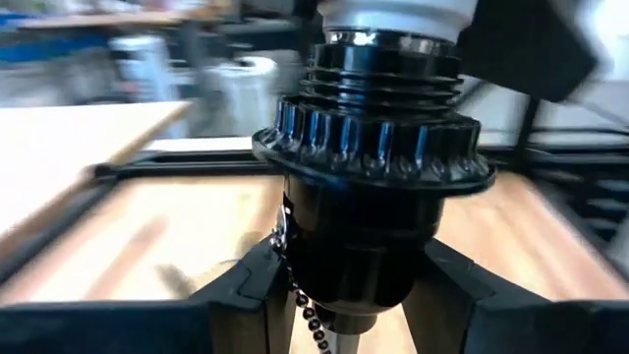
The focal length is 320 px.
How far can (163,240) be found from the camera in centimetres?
44.8

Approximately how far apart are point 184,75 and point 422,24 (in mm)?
2709

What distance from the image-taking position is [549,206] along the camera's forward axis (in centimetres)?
46.8

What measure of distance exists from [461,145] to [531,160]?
580 millimetres

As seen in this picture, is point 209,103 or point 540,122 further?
point 209,103

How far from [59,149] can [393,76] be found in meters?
0.912

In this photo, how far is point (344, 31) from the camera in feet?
0.232

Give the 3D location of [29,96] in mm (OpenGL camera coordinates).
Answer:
(-3041, 880, -3333)

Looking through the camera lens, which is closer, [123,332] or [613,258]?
[123,332]

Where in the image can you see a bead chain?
[305,311]

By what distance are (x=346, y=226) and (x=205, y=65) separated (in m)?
2.547

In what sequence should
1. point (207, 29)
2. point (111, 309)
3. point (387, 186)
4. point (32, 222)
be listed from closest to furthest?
1. point (111, 309)
2. point (387, 186)
3. point (32, 222)
4. point (207, 29)

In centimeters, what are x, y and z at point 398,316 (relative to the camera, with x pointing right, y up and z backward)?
(8.4, -14.0, -32.7)

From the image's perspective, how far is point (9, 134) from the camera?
0.852 meters

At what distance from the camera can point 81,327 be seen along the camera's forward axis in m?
0.036

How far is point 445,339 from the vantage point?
0.222ft

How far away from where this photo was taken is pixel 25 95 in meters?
3.326

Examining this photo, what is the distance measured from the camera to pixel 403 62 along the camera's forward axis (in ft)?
0.219
